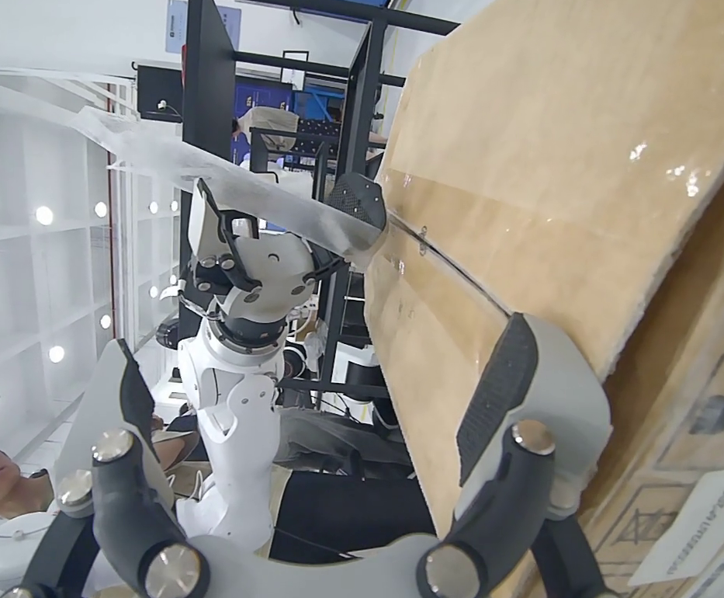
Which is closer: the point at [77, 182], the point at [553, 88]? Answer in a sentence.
The point at [553, 88] is in front.
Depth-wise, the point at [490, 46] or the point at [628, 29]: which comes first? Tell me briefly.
Should be the point at [628, 29].
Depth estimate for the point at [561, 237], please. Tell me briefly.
Maybe 9.9 cm.
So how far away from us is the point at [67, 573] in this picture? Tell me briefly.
Maybe 6.1 cm.
